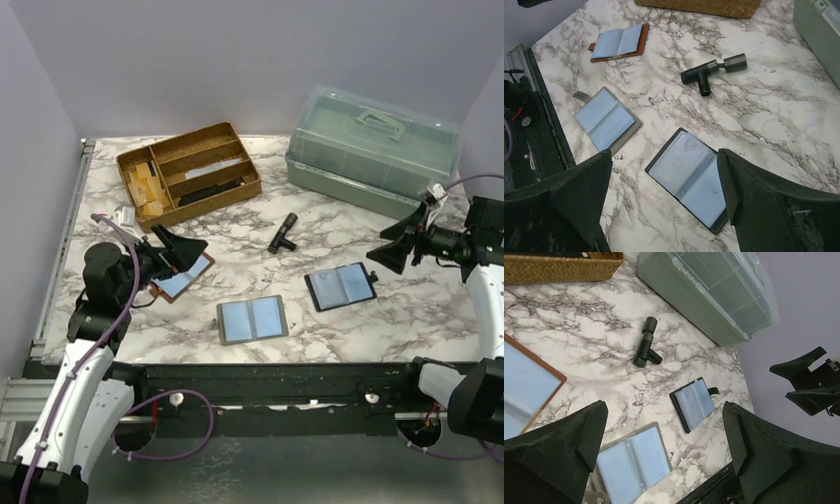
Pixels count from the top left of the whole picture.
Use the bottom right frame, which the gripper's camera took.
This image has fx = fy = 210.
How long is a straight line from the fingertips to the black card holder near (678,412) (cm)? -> 33.7cm
